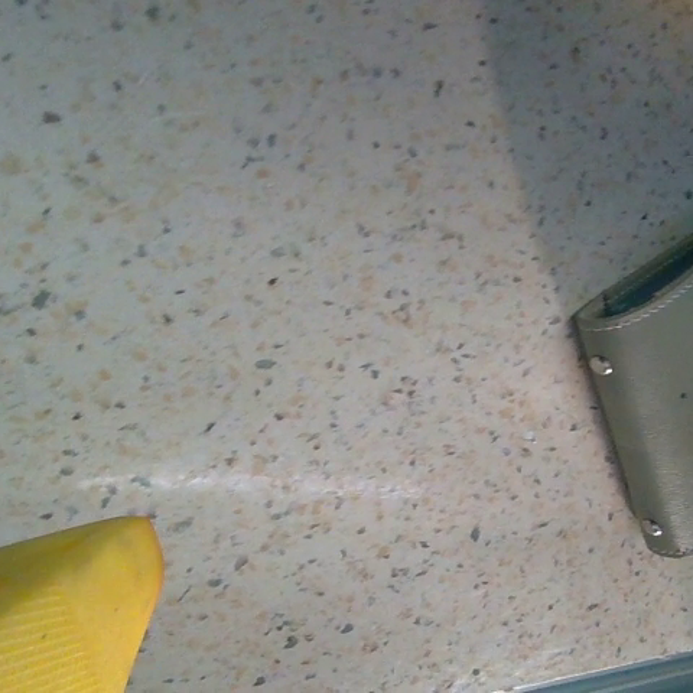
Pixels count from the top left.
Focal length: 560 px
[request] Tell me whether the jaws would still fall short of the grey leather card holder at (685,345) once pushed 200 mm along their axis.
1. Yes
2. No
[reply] 2
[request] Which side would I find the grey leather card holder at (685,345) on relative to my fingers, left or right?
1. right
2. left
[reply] 1
